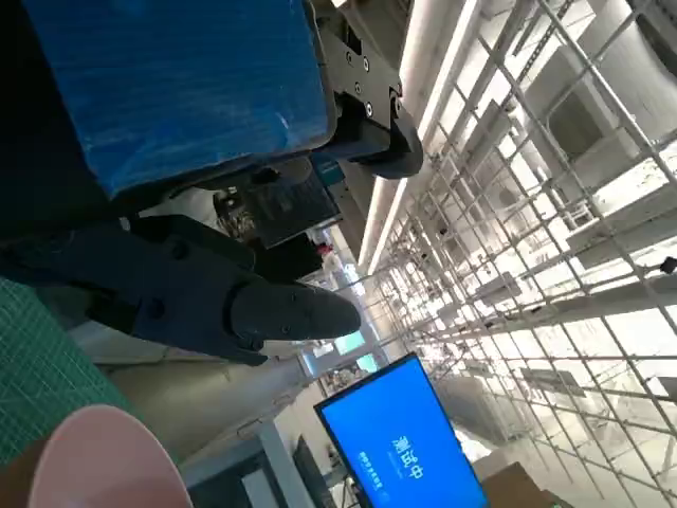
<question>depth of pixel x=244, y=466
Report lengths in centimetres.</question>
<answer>104.6 centimeters</answer>
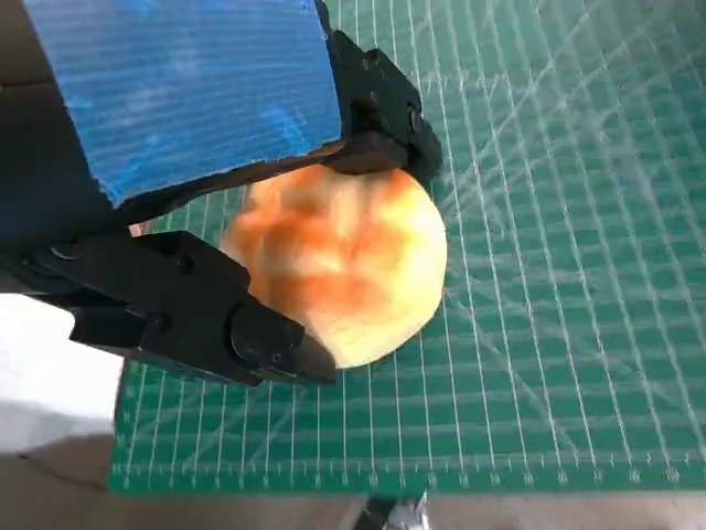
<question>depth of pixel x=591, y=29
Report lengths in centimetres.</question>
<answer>18.3 centimeters</answer>
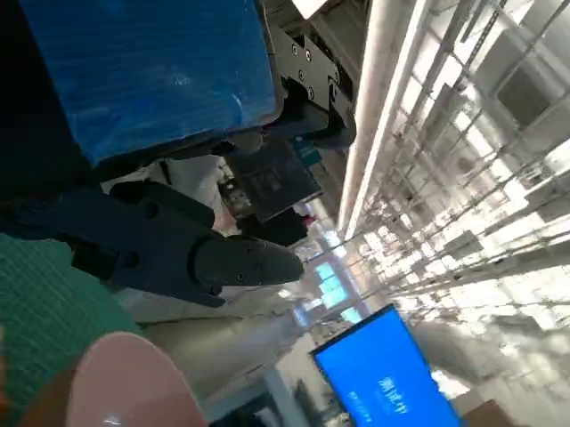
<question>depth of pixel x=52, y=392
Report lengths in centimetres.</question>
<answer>22.2 centimeters</answer>
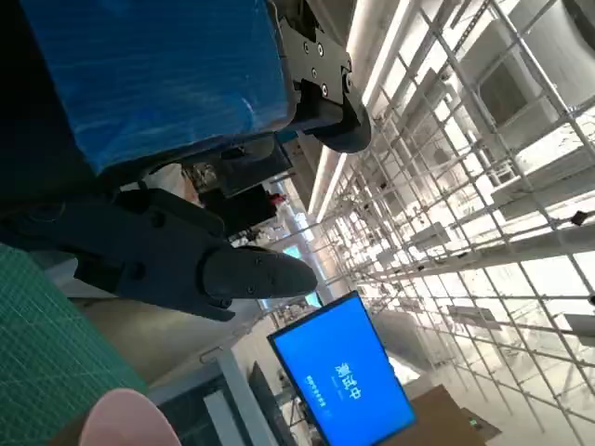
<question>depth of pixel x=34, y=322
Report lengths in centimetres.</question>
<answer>39.6 centimeters</answer>
